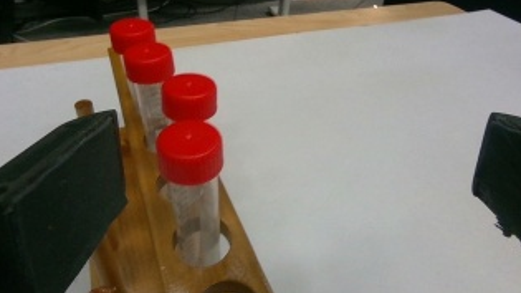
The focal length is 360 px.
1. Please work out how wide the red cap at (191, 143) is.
1.9 centimeters
